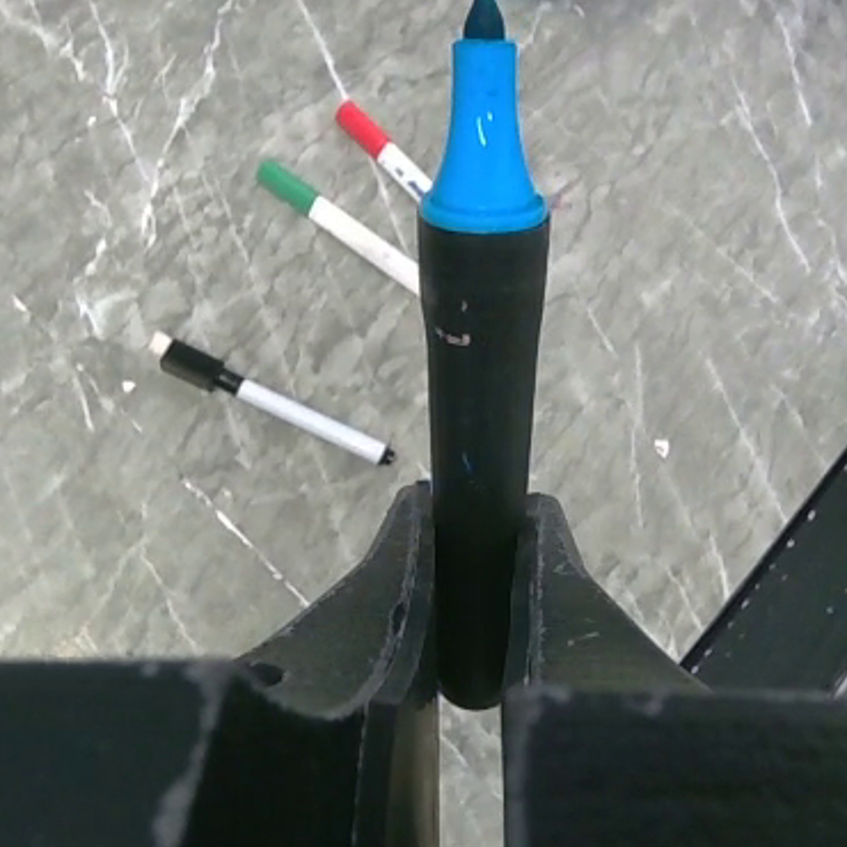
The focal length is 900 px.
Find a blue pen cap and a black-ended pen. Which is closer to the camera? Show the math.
Blue pen cap: at (479, 193), depth ≈ 10.5 cm
Black-ended pen: at (191, 365), depth ≈ 37.3 cm
Comparison: 10.5 < 37.3
Closer to the camera: blue pen cap
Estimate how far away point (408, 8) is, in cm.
48.0
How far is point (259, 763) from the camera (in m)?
0.044
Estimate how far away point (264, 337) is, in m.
0.397
